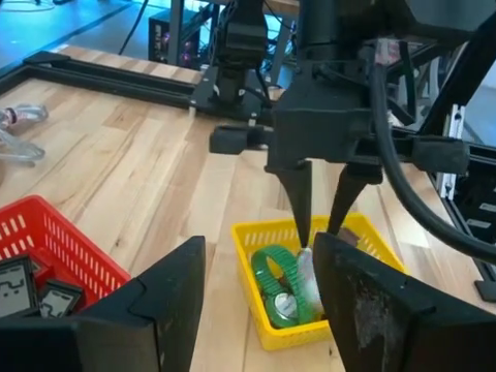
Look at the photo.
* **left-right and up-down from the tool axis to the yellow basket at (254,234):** Right by 1 cm / down by 10 cm.
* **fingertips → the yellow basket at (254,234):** 22 cm.
